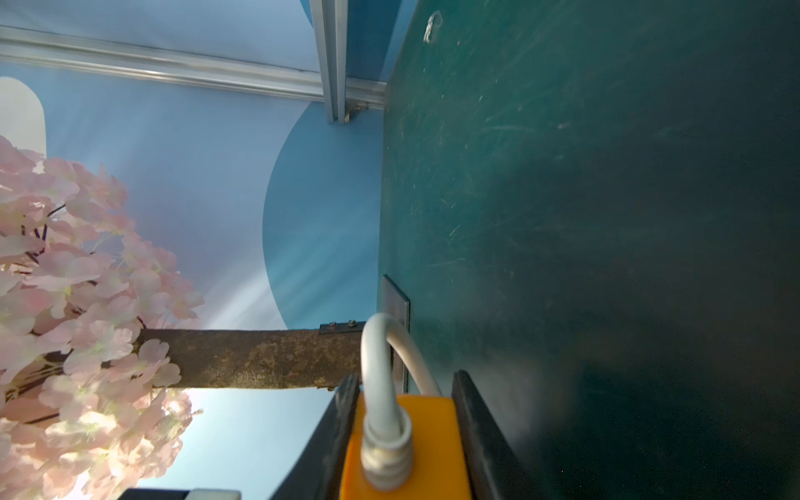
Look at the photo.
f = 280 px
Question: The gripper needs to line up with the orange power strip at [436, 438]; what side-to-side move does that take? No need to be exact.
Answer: 9mm right

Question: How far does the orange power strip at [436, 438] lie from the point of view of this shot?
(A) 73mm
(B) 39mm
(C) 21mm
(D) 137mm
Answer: A

